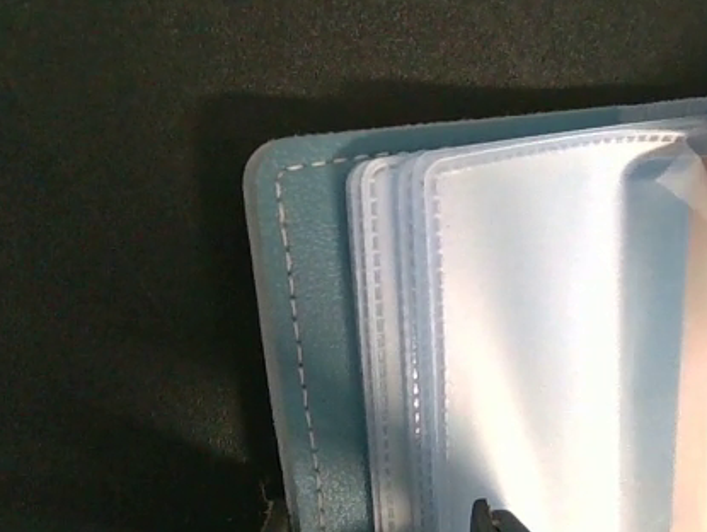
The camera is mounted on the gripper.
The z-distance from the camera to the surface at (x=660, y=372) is 10.5 cm.
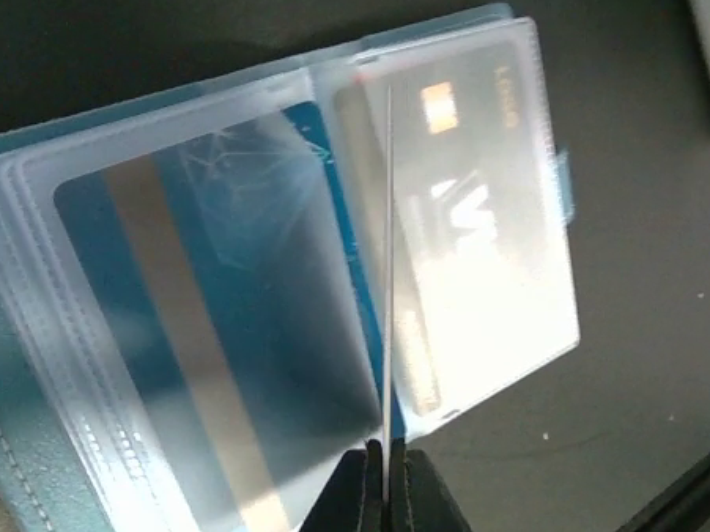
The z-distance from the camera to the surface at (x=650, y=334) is 26.1 cm.
